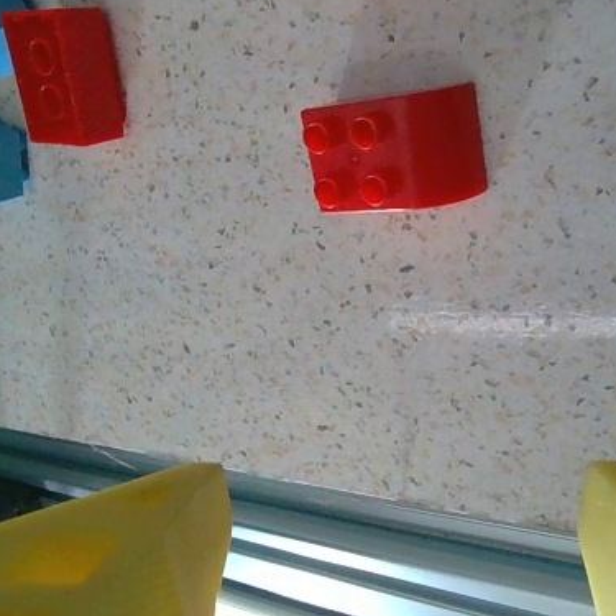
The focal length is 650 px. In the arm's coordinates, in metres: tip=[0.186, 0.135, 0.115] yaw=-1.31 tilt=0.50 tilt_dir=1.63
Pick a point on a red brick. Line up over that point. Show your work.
Red brick: at (395, 148)
Going straight down, the gripper lands at: (582, 256)
Gap right in the image ~ -0.049 m
Gap up in the image ~ 0.030 m
Image right, in the arm's axes = (cos(yaw), sin(yaw)) = (cos(-1.31), sin(-1.31)) = (0.258, -0.966)
Image up, in the arm's axes = (-sin(yaw), cos(yaw)) = (0.966, 0.258)
Move = gap right * image right + gap up * image up = -0.049 * (0.258, -0.966) + 0.030 * (0.966, 0.258) = (0.016, 0.055) m
New position = tip + move = (0.186, 0.135) + (0.016, 0.055) = (0.202, 0.190) m
Distance to move = sqrt(0.016**2 + 0.055**2) = 0.057 m
Lined up to begin with (within 0.02 m)? 0.057 >= 0.02, so no
